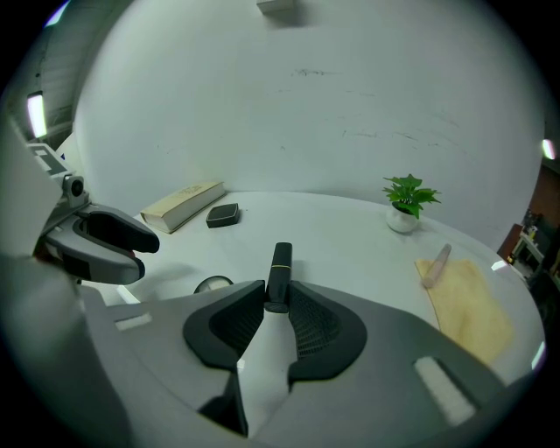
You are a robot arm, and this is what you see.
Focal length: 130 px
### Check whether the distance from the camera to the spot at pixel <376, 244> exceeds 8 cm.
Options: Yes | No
Yes

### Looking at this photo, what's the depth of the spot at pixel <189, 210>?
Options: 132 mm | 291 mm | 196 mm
291 mm

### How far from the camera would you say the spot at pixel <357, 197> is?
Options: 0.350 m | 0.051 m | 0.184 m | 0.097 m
0.350 m

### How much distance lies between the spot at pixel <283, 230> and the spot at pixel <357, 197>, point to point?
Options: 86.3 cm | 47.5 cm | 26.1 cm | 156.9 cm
26.1 cm

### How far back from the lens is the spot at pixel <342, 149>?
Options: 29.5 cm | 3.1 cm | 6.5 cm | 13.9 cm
29.5 cm

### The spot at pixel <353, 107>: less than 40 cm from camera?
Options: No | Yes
Yes

